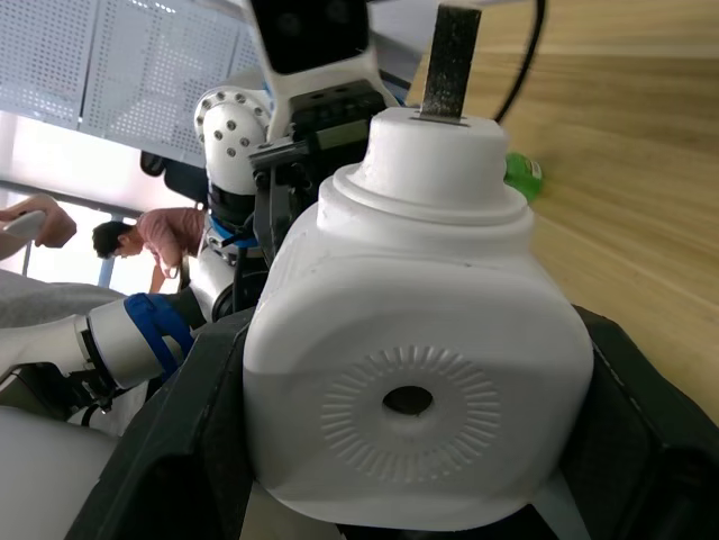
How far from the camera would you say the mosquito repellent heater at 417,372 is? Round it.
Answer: 3 inches
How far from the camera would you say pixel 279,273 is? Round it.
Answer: 3 inches
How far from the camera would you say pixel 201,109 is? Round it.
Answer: 12 inches
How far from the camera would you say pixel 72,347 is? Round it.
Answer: 12 inches
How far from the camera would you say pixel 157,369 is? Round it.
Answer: 13 inches
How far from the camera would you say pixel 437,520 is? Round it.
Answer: 3 inches
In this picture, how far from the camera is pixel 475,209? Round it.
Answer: 3 inches
